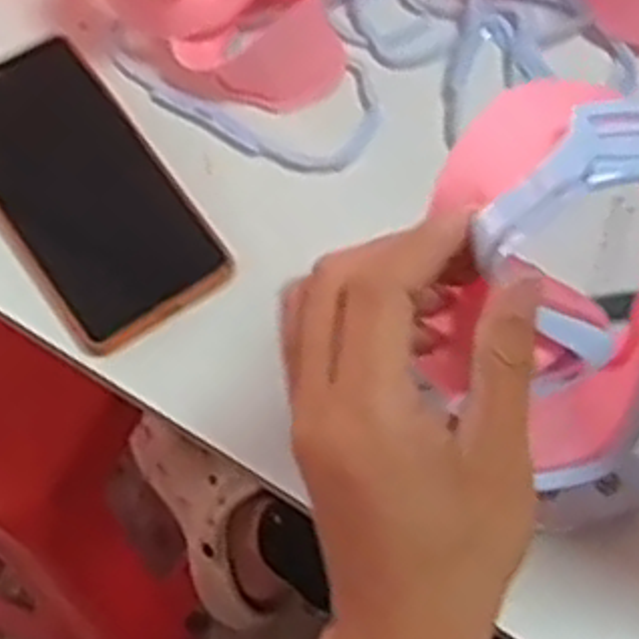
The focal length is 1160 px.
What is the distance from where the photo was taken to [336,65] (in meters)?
0.600

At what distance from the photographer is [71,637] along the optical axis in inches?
44.49

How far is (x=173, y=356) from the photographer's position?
0.540m

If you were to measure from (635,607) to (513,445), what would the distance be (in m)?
0.212

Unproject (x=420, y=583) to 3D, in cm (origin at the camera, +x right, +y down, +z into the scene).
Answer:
(2.8, 7.2, 31.9)

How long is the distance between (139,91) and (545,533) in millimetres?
299

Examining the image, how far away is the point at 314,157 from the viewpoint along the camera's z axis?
0.582 meters

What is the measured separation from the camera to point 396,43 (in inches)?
23.94

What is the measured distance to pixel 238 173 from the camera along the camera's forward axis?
1.894 ft

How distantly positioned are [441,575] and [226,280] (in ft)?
0.869

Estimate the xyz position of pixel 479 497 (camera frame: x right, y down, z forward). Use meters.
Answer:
(0.044, 0.048, 0.313)

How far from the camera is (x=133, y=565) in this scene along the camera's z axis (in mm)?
1039

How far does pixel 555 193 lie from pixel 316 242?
256mm

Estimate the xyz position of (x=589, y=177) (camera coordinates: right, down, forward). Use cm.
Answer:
(7.4, -3.9, 31.0)

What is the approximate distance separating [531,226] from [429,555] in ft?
0.310

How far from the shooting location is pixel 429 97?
595mm

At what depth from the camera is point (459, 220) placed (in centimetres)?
32.8
